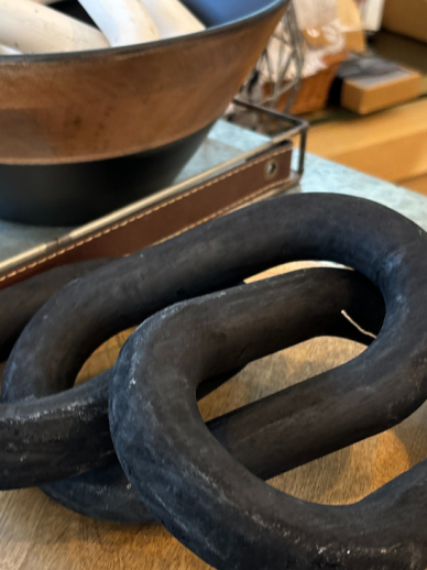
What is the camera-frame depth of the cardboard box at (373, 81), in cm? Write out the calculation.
Edges: (335, 77), (420, 77)
Physical size across the view ≈ 14.8 cm
Apparent size = 420 − 335 = 85 px
Focal length ≈ 730 px
Distance = focal length × physical size / apparent size = 730 × 14.8 / 85 = 127.1 cm
